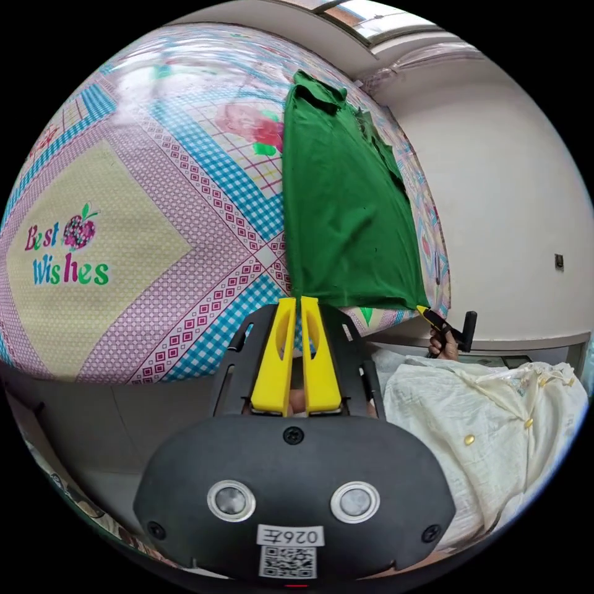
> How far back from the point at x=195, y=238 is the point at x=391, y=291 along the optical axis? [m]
Around 0.239 metres, I think.
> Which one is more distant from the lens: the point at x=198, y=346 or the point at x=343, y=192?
Farther: the point at x=343, y=192
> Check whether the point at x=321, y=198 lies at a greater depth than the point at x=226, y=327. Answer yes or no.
Yes
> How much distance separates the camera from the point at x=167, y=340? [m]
It's about 0.142 metres away.
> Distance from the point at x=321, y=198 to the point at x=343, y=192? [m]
Looks like 0.080 metres.
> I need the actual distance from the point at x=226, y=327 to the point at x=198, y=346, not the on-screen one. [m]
Estimated: 0.038 metres.
